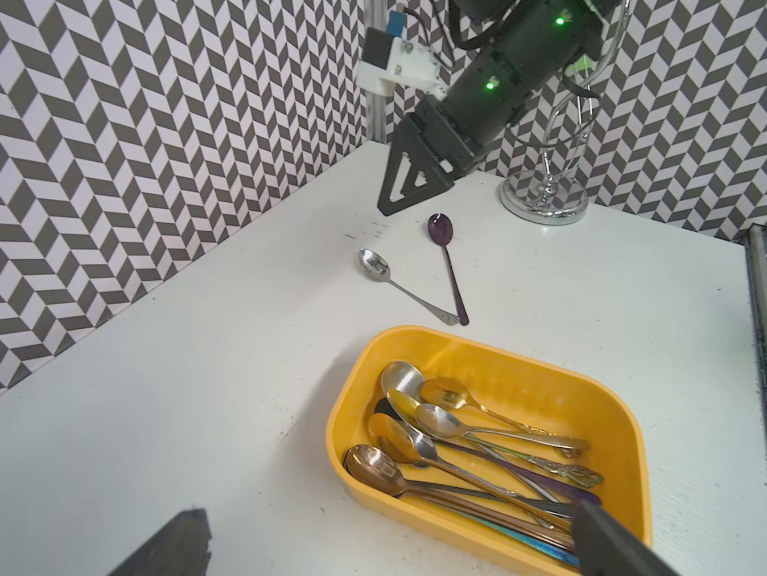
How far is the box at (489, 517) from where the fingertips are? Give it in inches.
11.0

